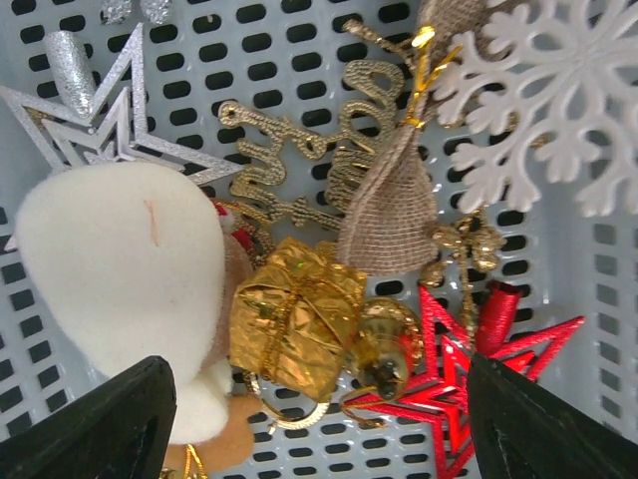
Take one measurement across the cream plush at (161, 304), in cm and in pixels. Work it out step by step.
Physical span ≈ 9.5 cm
Edges: (73, 168), (227, 407)
Span in the image = sqrt((227 - 73)^2 + (407 - 168)^2) = 284 px
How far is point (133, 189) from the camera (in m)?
0.11
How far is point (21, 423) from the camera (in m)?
0.14
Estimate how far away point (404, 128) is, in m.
0.12
